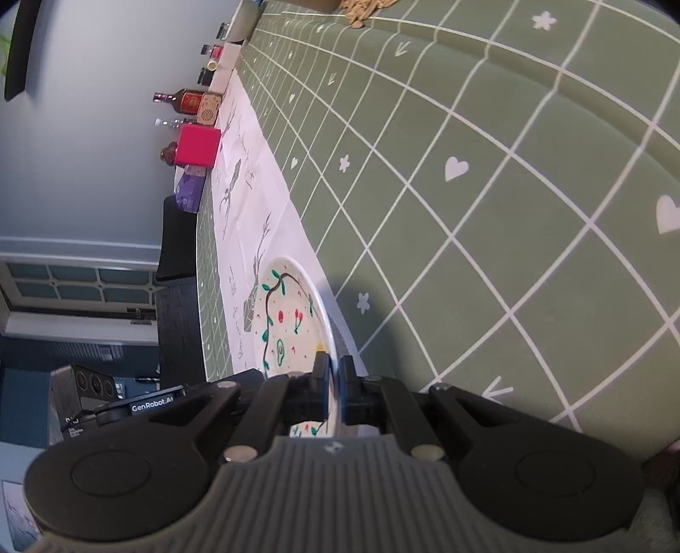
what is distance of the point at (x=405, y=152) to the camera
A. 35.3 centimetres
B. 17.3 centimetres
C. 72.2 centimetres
B
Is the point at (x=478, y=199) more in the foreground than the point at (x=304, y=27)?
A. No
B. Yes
B
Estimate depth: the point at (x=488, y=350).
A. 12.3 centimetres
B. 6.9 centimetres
A
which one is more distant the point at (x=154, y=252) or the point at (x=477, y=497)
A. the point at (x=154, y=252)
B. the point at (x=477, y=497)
A
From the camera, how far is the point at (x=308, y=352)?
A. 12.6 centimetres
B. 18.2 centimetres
B
